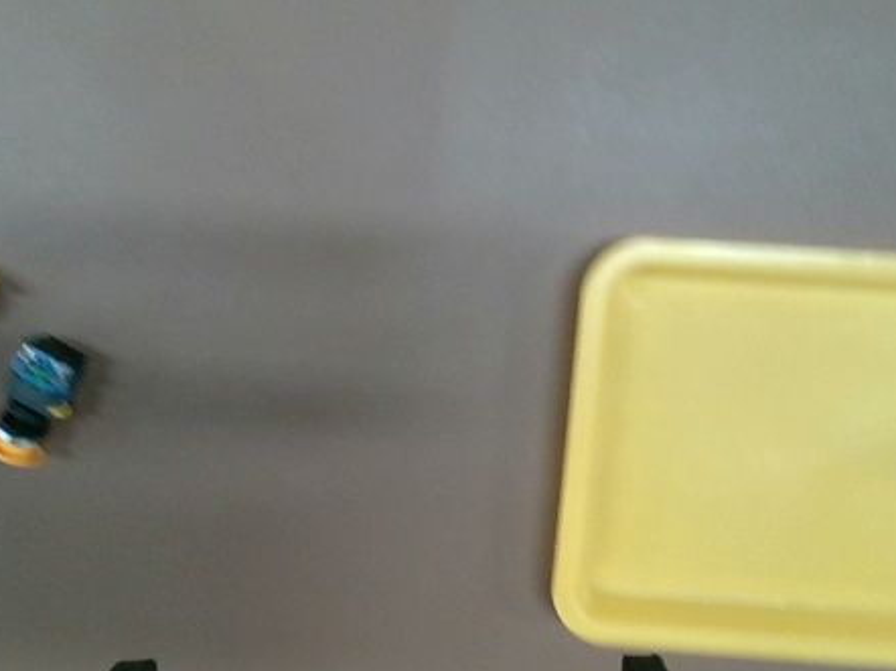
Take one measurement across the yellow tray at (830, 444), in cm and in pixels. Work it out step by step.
Physical span ≈ 26.3 cm
Opposite edges: (815, 660), (842, 251)
Span in the image = √((842 - 815)² + (660 - 251)²) = 410 px
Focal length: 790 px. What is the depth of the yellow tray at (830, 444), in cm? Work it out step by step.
Depth = focal length × physical span / span in the image = 790 × 26.3 / 410 = 50.7 cm
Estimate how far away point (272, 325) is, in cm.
50.5
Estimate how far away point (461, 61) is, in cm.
45.8
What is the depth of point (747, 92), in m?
0.45
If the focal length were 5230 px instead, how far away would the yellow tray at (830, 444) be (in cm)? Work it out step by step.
Depth = focal length × physical span / span in the image = 5230 × 26.3 / 410 = 335.5 cm
